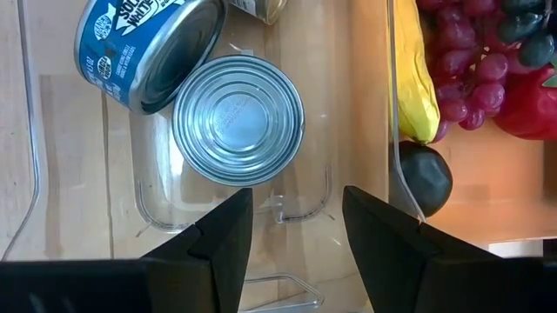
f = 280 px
- In the actual world, the blue-labelled can located at (143, 52) is how far from the banana located at (416, 87)? Use a full sentence.
- The real-world distance between the blue-labelled can located at (143, 52) and the banana located at (416, 87) is approximately 161 mm.
- In the actual world, the dark round fruit located at (425, 174) is how far from the upright tin can located at (238, 121)? Use a full sentence.
- The real-world distance between the dark round fruit located at (425, 174) and the upright tin can located at (238, 121) is approximately 123 mm.
- In the actual world, the spot at pixel (108, 216) is how far from the spot at pixel (487, 289)? Use a full sentence.
- The real-world distance between the spot at pixel (108, 216) and the spot at pixel (487, 289) is approximately 226 mm.
- In the actual world, the spot at pixel (466, 63) is how far from the spot at pixel (538, 147)? Use a full sentence.
- The real-world distance between the spot at pixel (466, 63) and the spot at pixel (538, 147) is approximately 117 mm.
- In the actual world, the spot at pixel (276, 102) is how far from the spot at pixel (402, 178)? Use a full sentence.
- The real-world distance between the spot at pixel (276, 102) and the spot at pixel (402, 178) is approximately 88 mm.
- What is the depth value of the blue-labelled can located at (143, 52)? Use a full sentence.
- From the lens, the blue-labelled can located at (143, 52) is about 123 mm away.
- Compute the depth of the banana located at (416, 87) in camera coordinates. Use a full sentence.
- The distance between the lens and the banana located at (416, 87) is 183 mm.
- Can you tell me whether the spot at pixel (487, 289) or the spot at pixel (466, 63) is closer to the camera? Use a full sentence.
- Of the spot at pixel (487, 289) and the spot at pixel (466, 63), nearest the camera position is the spot at pixel (487, 289).
